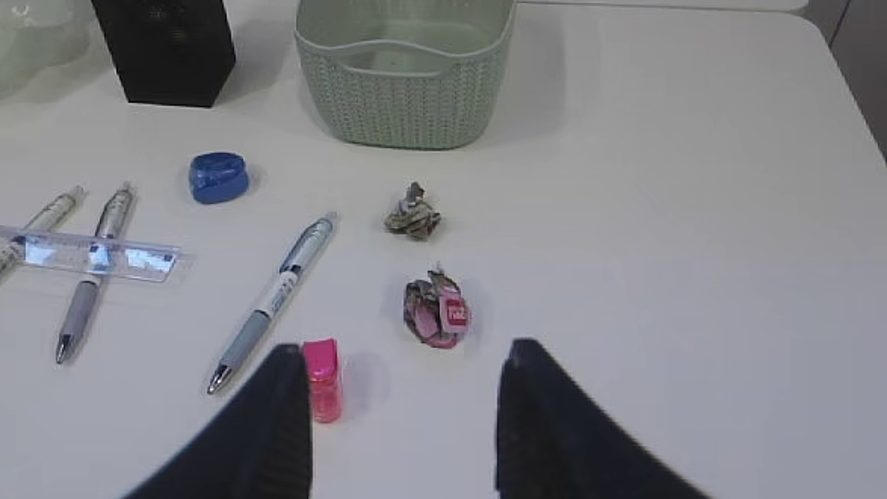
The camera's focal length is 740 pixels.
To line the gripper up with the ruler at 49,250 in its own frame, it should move 22.3 cm left and 15.4 cm down.
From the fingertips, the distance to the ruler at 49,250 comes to 43.4 cm.
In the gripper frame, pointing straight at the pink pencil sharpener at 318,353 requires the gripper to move down.
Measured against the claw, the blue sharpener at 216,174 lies left.
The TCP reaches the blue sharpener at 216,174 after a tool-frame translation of 11.9 cm left, 11.9 cm down and 38.1 cm forward.
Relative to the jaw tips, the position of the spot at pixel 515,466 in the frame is lower.
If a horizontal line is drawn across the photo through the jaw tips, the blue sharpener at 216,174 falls above it.
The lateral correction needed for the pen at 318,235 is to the left.
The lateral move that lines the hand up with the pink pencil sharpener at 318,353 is 3.9 cm left.
